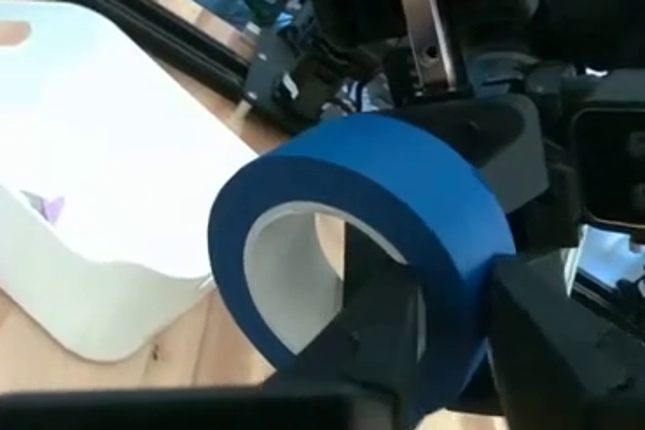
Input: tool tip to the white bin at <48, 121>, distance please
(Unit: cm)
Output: 37.4 cm
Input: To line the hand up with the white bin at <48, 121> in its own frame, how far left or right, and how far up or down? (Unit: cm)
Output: left by 25.4 cm, down by 3.7 cm
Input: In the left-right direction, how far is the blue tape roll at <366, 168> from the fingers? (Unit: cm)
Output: left by 1.8 cm
